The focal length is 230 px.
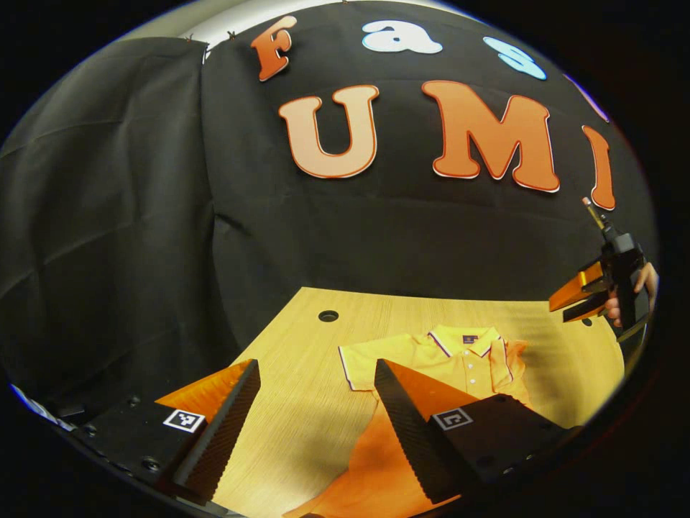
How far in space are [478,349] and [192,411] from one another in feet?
1.808

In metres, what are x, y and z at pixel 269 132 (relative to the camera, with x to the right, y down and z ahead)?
(-0.228, -0.466, 0.609)

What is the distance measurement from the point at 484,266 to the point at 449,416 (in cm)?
64.8

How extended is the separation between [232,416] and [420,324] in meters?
0.565

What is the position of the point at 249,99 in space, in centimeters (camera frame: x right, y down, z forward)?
(-30.2, -63.8, 56.5)

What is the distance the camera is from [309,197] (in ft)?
2.174

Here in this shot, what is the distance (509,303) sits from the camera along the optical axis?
60.8cm

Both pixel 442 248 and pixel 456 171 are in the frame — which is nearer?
pixel 456 171

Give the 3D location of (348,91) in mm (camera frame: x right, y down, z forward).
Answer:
(32, -547, 495)

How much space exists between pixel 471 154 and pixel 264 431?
2.639 ft

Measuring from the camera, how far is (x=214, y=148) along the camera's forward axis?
2.083 feet

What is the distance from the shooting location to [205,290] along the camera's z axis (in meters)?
0.663

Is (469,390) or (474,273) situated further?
(474,273)

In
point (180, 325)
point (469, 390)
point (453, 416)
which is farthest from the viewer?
point (180, 325)

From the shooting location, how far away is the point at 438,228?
1.961 feet

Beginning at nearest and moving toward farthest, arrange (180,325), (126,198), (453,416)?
(453,416)
(126,198)
(180,325)

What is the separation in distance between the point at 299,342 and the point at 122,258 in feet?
1.850

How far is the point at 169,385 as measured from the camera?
0.510 metres

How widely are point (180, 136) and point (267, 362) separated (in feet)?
2.760

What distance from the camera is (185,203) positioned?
569mm

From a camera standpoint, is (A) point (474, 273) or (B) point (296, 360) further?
(A) point (474, 273)

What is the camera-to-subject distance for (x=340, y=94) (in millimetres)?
507

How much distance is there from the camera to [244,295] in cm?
74.7
